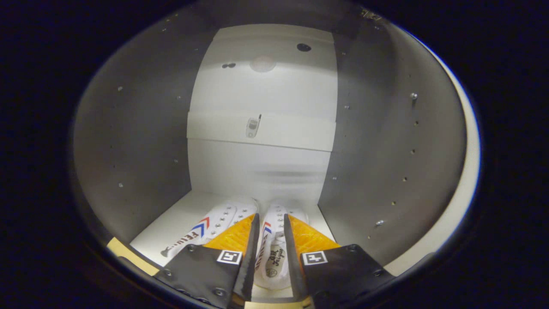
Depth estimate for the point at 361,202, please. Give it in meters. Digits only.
0.158

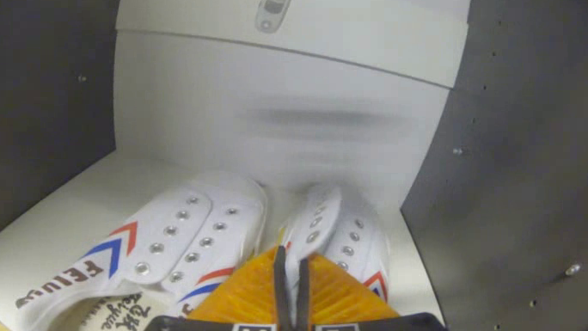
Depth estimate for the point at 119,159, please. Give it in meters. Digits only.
0.273

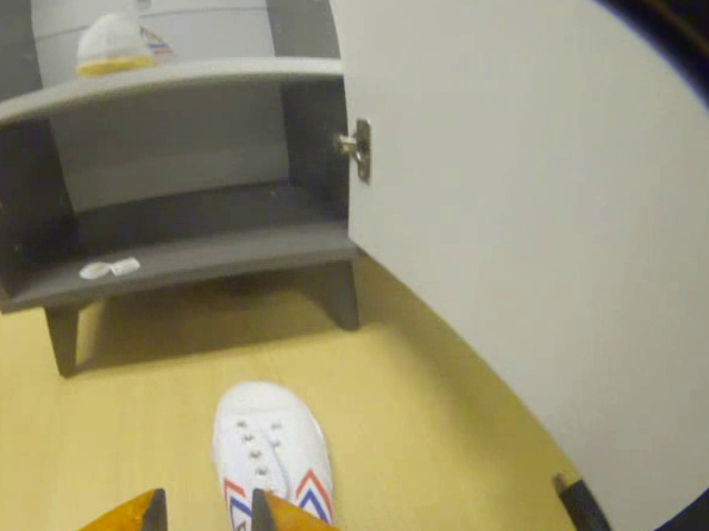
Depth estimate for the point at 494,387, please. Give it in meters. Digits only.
0.393

